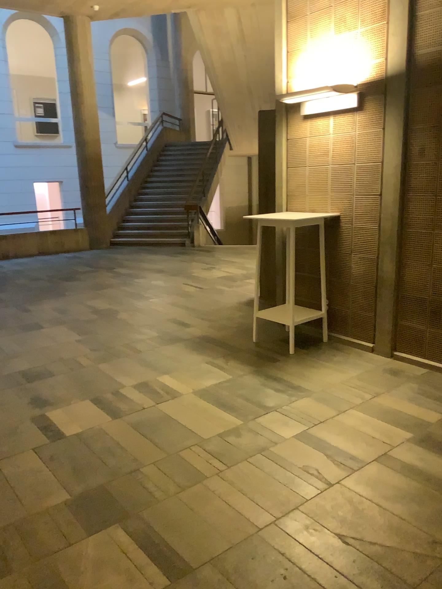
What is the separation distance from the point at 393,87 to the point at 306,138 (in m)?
0.93

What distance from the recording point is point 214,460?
8.74 feet

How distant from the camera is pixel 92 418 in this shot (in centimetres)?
317

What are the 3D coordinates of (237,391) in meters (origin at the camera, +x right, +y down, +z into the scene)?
(0.12, 0.74, 3.53)

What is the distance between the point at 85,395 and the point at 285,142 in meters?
2.89

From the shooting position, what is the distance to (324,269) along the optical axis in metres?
4.48

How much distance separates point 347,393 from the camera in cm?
342

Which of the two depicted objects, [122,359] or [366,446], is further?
[122,359]

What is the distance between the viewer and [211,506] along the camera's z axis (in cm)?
229

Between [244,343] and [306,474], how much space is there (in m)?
2.08

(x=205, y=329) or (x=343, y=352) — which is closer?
(x=343, y=352)

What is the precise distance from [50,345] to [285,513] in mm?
3046

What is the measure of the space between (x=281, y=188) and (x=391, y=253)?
1380 mm

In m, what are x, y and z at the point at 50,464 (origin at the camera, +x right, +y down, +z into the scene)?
(-0.92, 0.96, 2.66)

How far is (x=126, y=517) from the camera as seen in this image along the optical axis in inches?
87.8

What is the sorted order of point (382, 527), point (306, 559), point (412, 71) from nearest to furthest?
1. point (306, 559)
2. point (382, 527)
3. point (412, 71)

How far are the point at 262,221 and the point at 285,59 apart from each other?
1.62m

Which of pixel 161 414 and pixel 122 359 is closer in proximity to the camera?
pixel 161 414

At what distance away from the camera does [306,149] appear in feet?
14.6

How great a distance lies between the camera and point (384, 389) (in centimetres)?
346

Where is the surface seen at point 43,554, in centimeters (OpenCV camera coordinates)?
(-73, 110, 202)

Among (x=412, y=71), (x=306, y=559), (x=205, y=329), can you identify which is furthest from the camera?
(x=205, y=329)

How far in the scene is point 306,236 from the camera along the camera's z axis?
4.49m
